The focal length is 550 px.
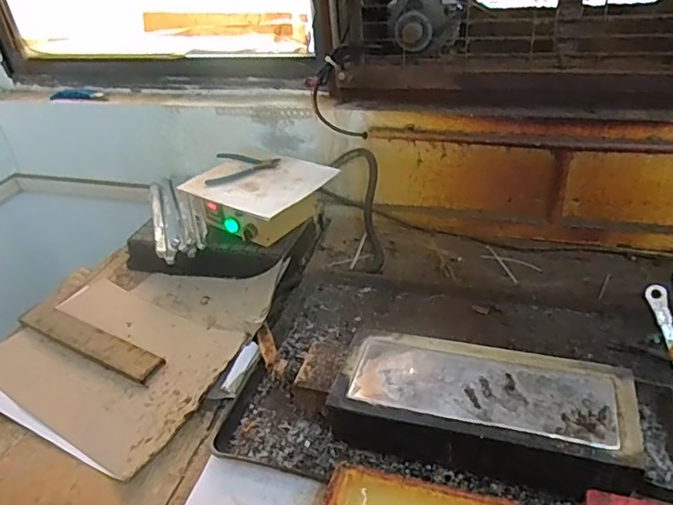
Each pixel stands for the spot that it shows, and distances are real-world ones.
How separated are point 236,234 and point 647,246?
0.764 metres

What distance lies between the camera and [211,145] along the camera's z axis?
123.8 cm

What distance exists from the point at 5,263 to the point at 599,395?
1531 mm

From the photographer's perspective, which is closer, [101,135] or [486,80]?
[486,80]

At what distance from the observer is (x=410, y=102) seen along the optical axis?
105.4 cm

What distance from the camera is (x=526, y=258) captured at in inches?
39.88

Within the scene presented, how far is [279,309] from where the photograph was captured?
935mm

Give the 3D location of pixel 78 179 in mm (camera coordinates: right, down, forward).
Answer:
(-712, -200, 1504)

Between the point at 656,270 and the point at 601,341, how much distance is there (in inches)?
9.26

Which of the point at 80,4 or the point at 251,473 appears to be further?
the point at 80,4

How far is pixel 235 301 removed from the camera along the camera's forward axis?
3.195 ft

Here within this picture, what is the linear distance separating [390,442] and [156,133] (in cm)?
94.8

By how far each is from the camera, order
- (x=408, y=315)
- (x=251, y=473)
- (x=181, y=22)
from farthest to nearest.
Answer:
(x=181, y=22), (x=408, y=315), (x=251, y=473)

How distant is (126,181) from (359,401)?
1090mm

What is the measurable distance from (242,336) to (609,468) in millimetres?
526

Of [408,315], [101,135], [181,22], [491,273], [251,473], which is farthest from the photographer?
[101,135]

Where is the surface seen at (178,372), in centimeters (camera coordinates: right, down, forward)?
(-24.6, 18.7, 85.1)

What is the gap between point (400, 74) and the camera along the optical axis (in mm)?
1000

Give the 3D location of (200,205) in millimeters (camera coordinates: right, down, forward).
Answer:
(-286, -99, 1149)

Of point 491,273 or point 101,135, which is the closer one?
point 491,273

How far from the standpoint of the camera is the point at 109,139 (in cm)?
134.0

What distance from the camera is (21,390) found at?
86.1 cm

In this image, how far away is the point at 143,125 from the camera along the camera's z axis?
1.295 metres
